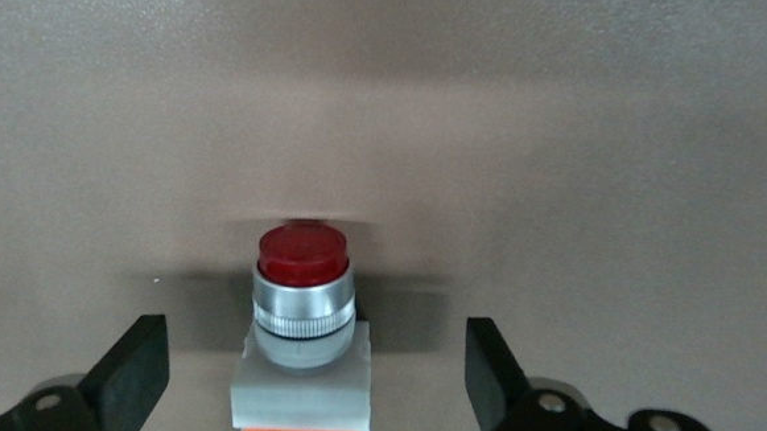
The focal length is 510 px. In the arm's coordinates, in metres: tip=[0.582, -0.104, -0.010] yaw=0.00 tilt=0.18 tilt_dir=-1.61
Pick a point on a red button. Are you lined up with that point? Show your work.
Red button: at (302, 321)
Going straight down, the gripper lands at: (316, 346)
Gap right in the picture ≈ -0.001 m
Gap up in the picture ≈ 0.028 m
Picture right, in the arm's axes = (cos(yaw), sin(yaw)) = (cos(0.00), sin(0.00)) = (1.000, 0.000)
Picture up, in the arm's axes = (-sin(yaw), cos(yaw)) = (0.000, 1.000)
Move = gap right × picture right + gap up × picture up = -0.001 × (1.000, 0.000) + 0.028 × (0.000, 1.000) = (-0.001, 0.028) m
New position = tip + move = (0.582, -0.104) + (-0.001, 0.028) = (0.581, -0.076) m
Length of the move = √((-0.001)² + 0.028²) = 0.028 m
Lined up (within 0.02 m)? 0.028 ≥ 0.02, so no
